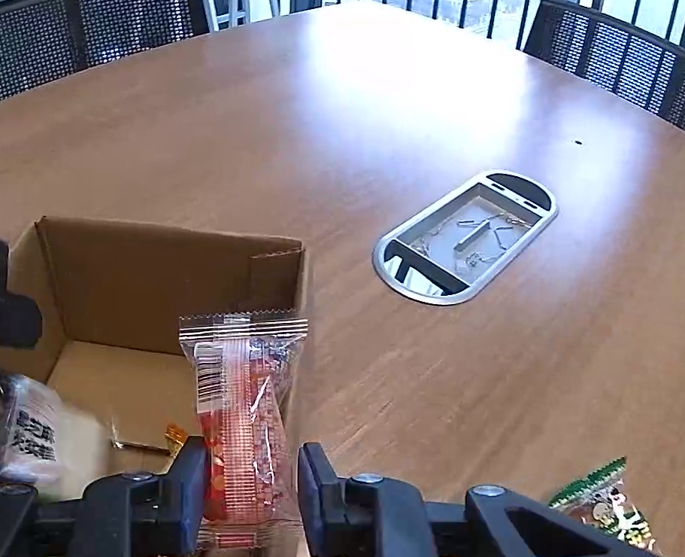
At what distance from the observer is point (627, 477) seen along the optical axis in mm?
311

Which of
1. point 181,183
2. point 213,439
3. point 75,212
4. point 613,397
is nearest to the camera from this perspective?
point 213,439

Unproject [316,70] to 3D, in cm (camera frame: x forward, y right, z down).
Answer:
(73.4, -2.8, -28.4)

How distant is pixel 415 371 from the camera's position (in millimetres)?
358

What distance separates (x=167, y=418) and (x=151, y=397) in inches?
0.71

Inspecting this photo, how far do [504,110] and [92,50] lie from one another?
64.7cm

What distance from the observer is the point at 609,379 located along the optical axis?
0.372 metres

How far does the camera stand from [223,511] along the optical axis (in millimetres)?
122

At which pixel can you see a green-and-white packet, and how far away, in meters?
[604, 508], 0.266 meters

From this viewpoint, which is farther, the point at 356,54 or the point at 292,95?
the point at 356,54

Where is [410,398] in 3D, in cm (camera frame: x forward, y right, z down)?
(34.1, 4.3, 7.3)

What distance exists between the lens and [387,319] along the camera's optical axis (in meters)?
0.391

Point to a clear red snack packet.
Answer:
(242, 423)

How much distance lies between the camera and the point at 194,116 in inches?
23.54

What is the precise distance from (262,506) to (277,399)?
29 millimetres

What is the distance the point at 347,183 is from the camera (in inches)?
20.44

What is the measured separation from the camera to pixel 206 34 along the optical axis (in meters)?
0.831

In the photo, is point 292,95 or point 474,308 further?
point 292,95

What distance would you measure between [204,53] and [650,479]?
29.74 inches
